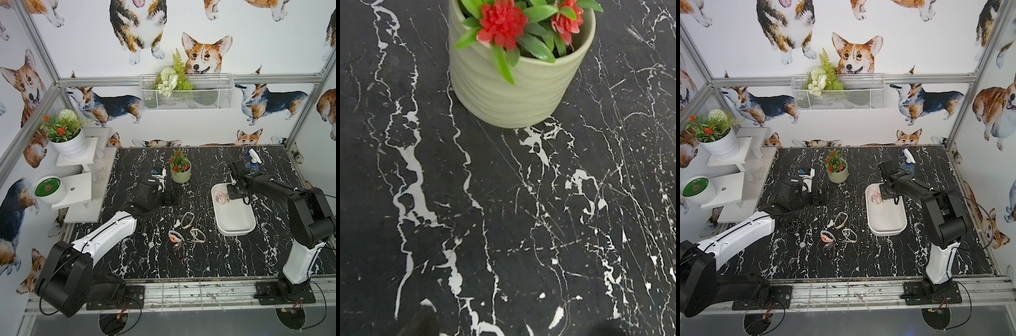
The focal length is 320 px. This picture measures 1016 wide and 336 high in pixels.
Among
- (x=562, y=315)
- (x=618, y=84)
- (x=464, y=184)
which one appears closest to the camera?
(x=562, y=315)

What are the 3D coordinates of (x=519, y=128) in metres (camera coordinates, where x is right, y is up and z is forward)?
(0.012, 0.033, 0.288)

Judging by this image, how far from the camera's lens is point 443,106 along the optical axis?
0.939ft

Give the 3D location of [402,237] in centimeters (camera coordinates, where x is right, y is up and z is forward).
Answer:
(-6.7, -4.3, 24.6)

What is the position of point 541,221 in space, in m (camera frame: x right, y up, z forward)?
(0.028, -0.039, 0.261)

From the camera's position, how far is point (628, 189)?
0.282m

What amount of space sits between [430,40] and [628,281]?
0.857 feet

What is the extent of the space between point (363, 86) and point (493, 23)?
140 millimetres

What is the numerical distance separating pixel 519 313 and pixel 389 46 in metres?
0.229

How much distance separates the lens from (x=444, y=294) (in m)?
0.236

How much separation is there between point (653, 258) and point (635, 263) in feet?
0.060

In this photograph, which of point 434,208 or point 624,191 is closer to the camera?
point 434,208

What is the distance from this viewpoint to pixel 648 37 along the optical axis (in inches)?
14.18

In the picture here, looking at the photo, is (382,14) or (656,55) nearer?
(382,14)

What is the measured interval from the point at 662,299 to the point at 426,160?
214 millimetres

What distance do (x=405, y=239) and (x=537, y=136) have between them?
12.4cm

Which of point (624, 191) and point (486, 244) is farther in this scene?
point (624, 191)

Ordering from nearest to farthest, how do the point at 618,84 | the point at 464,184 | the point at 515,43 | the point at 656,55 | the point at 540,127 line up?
the point at 515,43
the point at 464,184
the point at 540,127
the point at 618,84
the point at 656,55

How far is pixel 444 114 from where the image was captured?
0.284m

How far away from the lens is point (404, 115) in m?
0.279

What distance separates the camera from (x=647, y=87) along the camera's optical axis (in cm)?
33.1

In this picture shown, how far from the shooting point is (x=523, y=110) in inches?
9.88

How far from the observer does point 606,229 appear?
0.870ft
